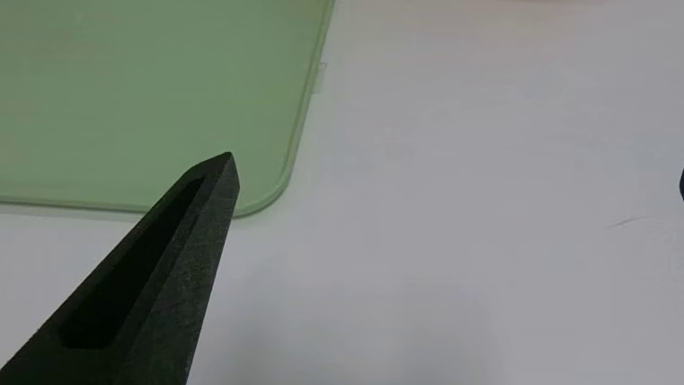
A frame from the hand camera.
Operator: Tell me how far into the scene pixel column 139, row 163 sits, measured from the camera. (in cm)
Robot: Approx. 37.4 centimetres
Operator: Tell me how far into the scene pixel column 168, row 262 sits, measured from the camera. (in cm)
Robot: Approx. 9.1 centimetres
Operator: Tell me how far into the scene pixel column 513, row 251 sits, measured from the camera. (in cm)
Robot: Approx. 31.6 centimetres
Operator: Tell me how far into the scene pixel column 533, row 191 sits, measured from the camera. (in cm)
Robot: Approx. 33.9 centimetres
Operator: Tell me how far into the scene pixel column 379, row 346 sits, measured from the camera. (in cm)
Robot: Approx. 29.3 centimetres
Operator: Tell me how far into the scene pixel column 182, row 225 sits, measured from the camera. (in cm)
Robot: Approx. 9.9 centimetres
